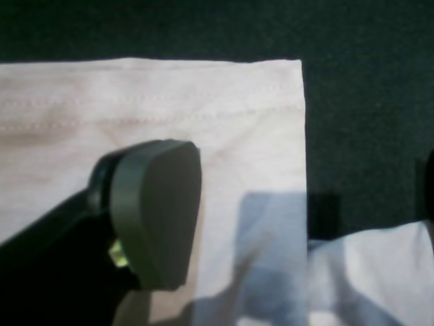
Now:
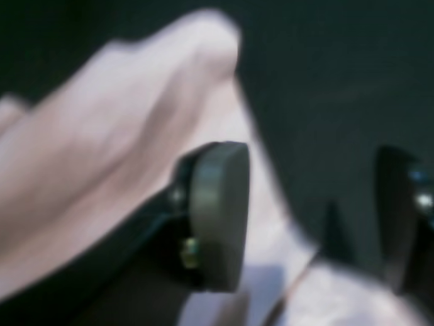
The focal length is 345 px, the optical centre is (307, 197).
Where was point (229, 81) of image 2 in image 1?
out of view
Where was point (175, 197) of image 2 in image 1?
on the gripper
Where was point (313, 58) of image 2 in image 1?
out of view
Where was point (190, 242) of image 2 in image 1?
on the gripper
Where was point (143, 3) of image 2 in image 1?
out of view
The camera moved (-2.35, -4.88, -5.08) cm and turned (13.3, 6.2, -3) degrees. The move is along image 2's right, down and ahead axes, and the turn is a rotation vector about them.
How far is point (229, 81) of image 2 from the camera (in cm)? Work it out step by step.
Same point in image 1: out of view, so can't triangulate
Depth ≈ 17.5 cm
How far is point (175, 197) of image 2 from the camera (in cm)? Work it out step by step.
Same point in image 1: it moves with the camera, so can't triangulate
Depth ≈ 8.2 cm
